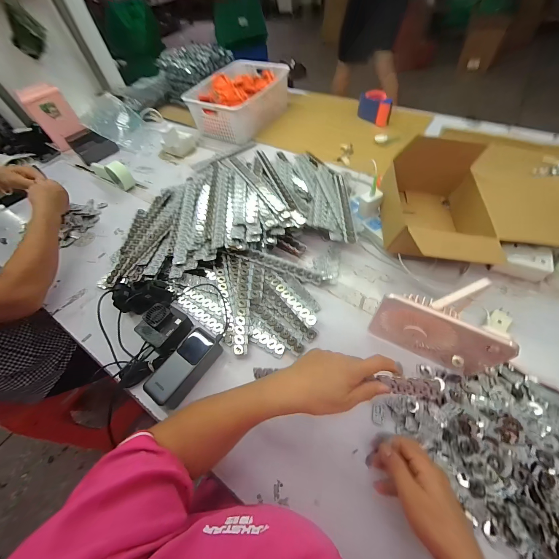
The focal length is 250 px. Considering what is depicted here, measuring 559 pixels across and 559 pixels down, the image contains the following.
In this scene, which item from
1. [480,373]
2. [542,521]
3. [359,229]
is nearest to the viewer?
[542,521]

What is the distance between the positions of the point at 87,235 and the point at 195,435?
2.225ft

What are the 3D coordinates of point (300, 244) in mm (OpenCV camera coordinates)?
(50, -82, 584)

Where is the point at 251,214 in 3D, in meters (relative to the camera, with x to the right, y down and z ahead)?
(-0.064, -0.145, 0.557)

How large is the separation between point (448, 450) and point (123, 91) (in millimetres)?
1472

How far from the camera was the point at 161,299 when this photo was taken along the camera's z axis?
1.769ft

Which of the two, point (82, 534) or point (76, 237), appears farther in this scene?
point (76, 237)

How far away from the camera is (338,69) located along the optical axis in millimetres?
2040

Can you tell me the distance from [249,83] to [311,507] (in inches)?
48.53

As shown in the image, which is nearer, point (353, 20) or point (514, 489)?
point (514, 489)

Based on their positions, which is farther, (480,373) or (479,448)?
(480,373)

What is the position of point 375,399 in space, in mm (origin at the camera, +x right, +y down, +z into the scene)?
(154, 194, 402)

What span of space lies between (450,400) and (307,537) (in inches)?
11.66

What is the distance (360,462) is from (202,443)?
0.23 m

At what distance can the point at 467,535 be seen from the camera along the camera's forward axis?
10.30 inches

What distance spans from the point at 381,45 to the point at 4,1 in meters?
2.22

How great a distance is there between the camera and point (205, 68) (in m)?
0.96

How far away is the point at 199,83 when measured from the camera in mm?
949

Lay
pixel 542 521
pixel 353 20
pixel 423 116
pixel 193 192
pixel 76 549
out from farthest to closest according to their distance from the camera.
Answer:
pixel 353 20
pixel 423 116
pixel 193 192
pixel 542 521
pixel 76 549

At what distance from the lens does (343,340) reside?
0.48 metres

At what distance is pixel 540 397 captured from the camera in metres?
0.39

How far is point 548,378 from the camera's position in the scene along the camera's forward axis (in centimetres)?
41.9

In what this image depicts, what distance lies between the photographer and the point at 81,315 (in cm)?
54.7
